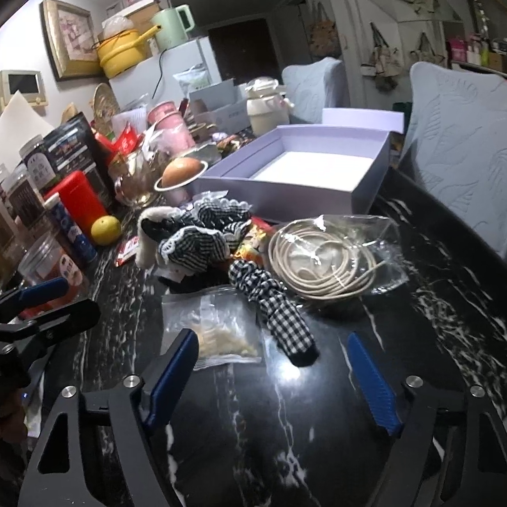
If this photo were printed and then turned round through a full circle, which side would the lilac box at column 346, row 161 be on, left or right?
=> right
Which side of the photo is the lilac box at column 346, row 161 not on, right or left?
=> left
